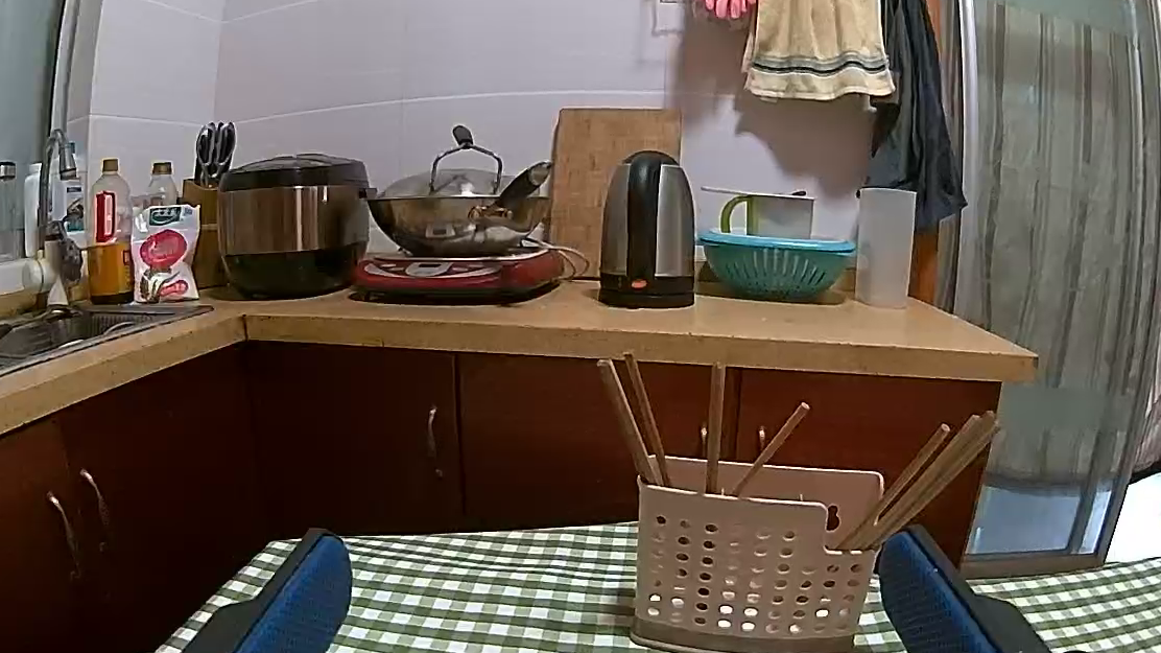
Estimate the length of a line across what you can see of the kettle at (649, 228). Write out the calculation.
Physical size ≈ 13.7 cm
Edges: (602, 227), (693, 230)
Size in the image = √((693 − 602)² + (230 − 227)²) = 91 px
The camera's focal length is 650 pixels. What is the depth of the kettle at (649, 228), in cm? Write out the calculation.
Depth = focal length × physical size ÷ size in the image = 650 × 13.7 ÷ 91 = 97.9 cm
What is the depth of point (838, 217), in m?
1.268
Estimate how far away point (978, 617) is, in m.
0.082
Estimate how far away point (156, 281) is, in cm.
92.7
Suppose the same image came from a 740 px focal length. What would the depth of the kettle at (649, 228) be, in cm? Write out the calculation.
Depth = focal length × physical size ÷ size in the image = 740 × 13.7 ÷ 91 = 111.4 cm
